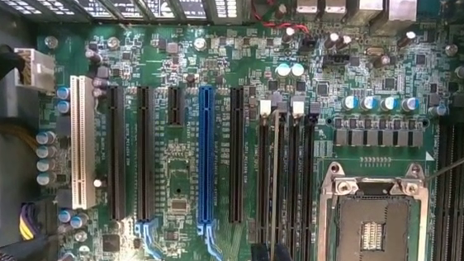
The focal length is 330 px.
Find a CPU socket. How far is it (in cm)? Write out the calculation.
Position in the image: (373, 230)
Edges: (318, 219), (426, 224)
Span in the image = √((426 − 318)² + (224 − 219)²) = 108 px
Physical span ≈ 7.6 cm
Distance = focal length × physical span ÷ span in the image = 330 × 7.6 ÷ 108 = 23.2 cm
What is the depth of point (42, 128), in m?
0.216
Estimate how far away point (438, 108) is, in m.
0.212
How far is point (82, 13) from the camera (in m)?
0.199
